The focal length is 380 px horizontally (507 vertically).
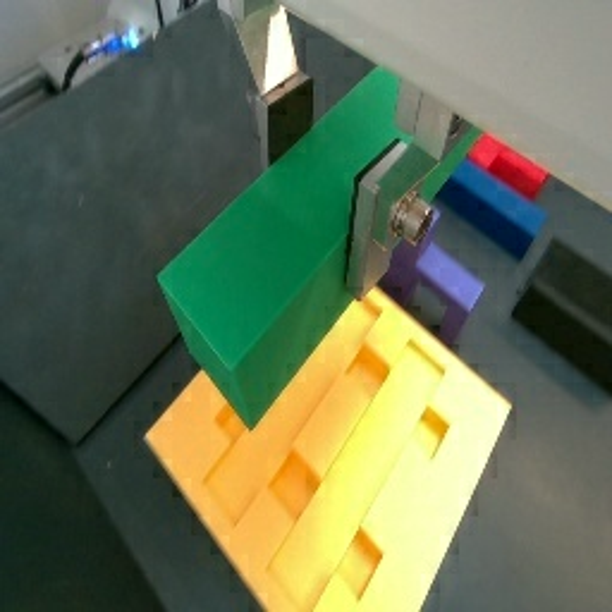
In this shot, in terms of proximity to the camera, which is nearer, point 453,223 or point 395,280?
point 395,280

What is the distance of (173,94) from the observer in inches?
15.71

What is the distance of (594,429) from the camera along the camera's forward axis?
37.7 centimetres

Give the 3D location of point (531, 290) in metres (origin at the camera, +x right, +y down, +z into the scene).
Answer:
(0.252, -0.015, 0.402)

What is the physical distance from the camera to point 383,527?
0.956 feet

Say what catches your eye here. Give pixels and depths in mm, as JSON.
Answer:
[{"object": "glossy yellow-orange board", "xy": [362, 469], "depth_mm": 319}]

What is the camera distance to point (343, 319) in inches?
14.98

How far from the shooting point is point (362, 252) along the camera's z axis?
0.386 feet

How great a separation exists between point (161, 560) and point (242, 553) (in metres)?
0.094

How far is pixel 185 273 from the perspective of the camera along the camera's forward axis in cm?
11.5

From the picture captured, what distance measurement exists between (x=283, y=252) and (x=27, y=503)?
261 millimetres

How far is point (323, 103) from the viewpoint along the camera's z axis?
1.686 ft

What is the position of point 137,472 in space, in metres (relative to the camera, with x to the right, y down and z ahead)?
(-0.156, 0.119, 0.360)

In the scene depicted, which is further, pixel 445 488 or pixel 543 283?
pixel 543 283

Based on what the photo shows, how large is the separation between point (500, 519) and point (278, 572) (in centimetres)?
20.9

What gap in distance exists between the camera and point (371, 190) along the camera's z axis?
0.105 meters

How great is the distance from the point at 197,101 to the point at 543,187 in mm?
475

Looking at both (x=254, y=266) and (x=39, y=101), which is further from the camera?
(x=39, y=101)
